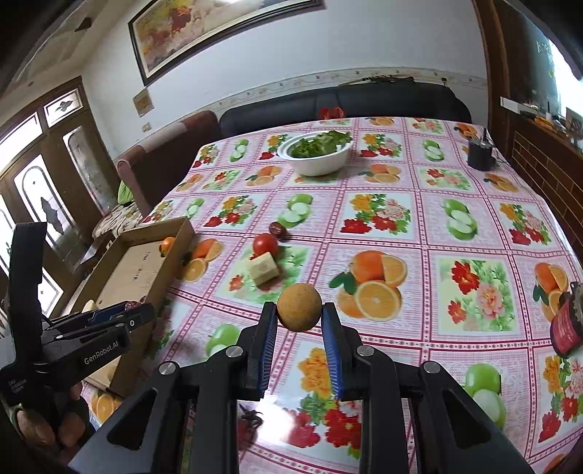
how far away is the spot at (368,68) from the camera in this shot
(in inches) 45 in
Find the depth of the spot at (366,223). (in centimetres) 29 cm
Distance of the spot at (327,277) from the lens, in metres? 0.24 m
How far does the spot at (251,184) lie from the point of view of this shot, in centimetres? 45 cm
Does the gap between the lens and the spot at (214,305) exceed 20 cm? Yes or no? yes
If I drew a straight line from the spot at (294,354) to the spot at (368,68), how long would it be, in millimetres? 1763 mm
